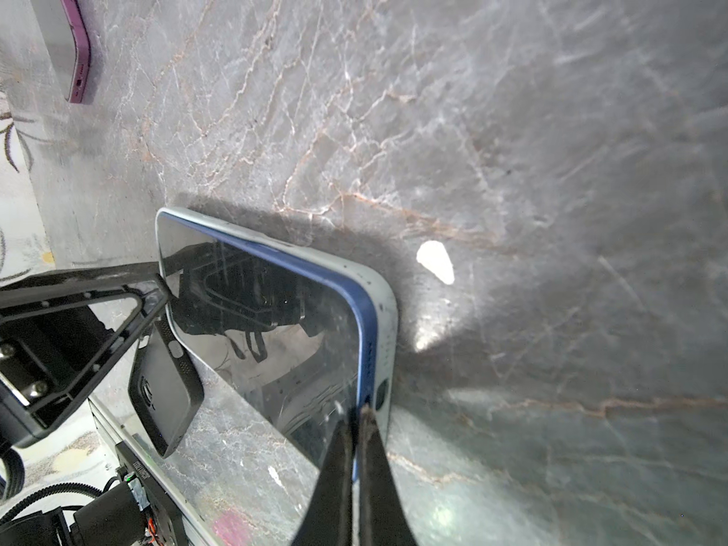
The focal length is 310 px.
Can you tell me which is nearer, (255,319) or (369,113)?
(369,113)

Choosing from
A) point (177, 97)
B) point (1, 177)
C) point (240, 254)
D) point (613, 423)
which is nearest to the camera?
point (613, 423)

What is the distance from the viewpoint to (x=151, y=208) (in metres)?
0.198

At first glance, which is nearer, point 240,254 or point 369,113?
point 369,113

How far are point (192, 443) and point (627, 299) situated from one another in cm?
29.9

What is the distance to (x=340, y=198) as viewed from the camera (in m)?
0.100

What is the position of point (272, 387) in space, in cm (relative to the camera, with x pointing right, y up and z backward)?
(-3.7, -4.4, -12.7)

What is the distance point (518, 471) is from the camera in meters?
0.086

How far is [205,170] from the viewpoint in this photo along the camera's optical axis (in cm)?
14.7

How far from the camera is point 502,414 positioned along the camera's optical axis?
3.34 inches

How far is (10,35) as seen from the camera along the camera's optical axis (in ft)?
1.120

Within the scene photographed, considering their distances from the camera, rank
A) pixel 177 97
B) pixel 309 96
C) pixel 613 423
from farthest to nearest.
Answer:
pixel 177 97 → pixel 309 96 → pixel 613 423

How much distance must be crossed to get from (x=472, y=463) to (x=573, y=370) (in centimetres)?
4.2

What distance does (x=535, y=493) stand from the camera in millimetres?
85

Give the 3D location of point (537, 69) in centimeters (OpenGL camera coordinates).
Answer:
(3.5, 3.9, -6.2)

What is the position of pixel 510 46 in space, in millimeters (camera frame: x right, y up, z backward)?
(30, 44, -64)

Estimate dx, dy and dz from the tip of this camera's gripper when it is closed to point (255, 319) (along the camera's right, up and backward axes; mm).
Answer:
(-39, 30, -27)

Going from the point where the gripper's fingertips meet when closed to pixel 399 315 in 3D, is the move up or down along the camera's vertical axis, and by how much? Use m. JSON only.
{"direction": "up", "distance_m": 0.035}

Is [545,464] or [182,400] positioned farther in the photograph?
[182,400]

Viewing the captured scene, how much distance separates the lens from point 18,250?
0.494 m

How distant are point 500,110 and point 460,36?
0.018 metres

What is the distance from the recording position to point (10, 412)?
137mm

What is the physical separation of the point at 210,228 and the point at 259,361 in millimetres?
60

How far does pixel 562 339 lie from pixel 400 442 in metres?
0.065

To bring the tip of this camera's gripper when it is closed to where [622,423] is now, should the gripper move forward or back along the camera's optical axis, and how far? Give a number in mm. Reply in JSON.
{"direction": "back", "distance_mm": 27}

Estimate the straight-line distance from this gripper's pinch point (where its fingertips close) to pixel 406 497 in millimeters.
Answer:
39
